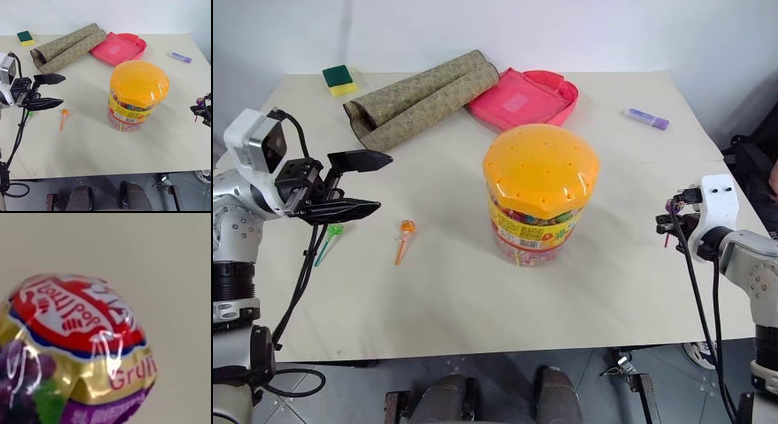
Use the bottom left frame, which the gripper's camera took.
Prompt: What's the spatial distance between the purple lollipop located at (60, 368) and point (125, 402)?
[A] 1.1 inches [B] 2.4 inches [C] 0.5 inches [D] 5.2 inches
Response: C

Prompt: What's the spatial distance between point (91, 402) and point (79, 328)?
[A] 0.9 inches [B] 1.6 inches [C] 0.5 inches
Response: C

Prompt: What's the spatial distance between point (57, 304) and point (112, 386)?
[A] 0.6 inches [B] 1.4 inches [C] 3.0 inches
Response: A

